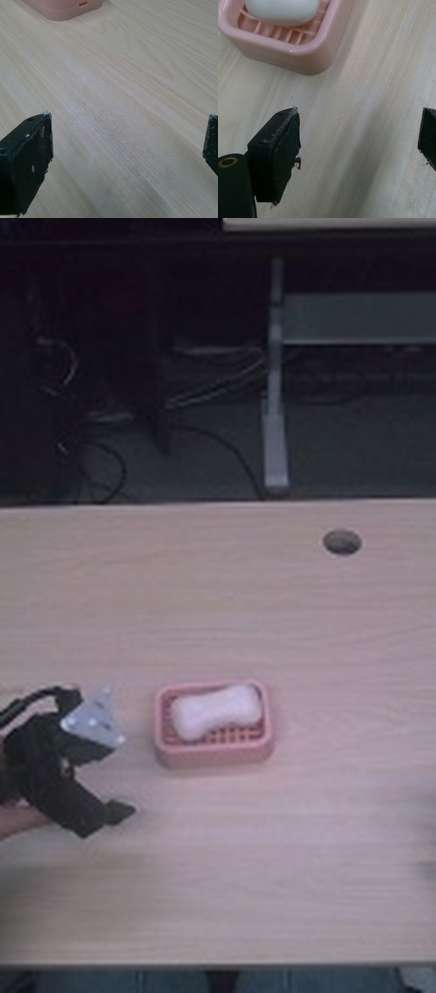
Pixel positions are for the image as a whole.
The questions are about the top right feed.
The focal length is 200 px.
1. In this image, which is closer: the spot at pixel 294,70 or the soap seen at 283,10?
The closer one is the soap seen at 283,10.
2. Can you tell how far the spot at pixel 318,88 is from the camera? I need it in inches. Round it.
Estimated at 6 in.
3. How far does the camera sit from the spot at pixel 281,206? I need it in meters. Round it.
It's 0.15 m away.
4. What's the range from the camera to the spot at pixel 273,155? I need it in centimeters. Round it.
7 cm or so.
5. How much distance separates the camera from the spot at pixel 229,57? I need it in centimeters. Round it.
Maybe 17 cm.
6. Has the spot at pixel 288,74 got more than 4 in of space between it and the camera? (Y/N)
Y
